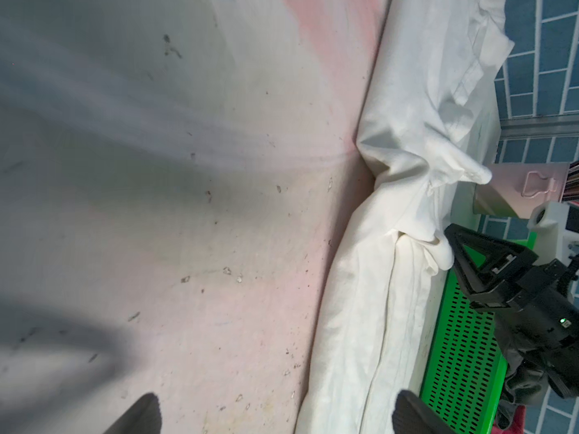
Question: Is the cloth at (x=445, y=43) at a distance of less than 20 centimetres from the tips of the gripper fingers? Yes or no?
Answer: no

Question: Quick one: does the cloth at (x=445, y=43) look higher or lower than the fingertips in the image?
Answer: higher

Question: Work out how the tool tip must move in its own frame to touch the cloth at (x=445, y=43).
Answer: right: 15.2 centimetres / up: 12.6 centimetres / forward: 22.3 centimetres

